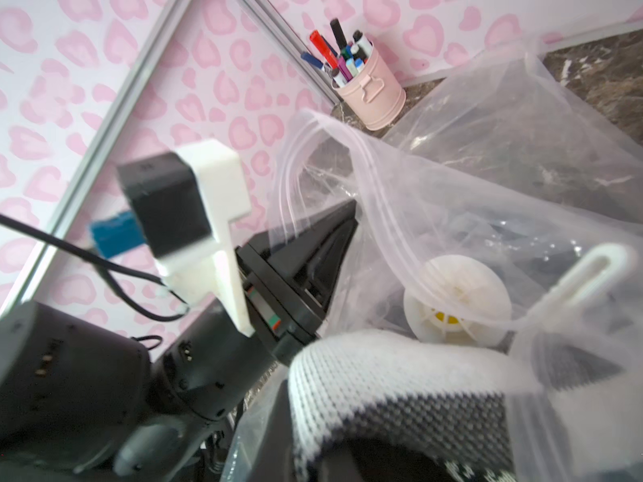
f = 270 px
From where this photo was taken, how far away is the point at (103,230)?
0.097m.

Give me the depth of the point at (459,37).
0.458m.

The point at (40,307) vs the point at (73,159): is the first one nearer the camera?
Yes.

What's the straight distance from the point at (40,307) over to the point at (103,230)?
0.049m.

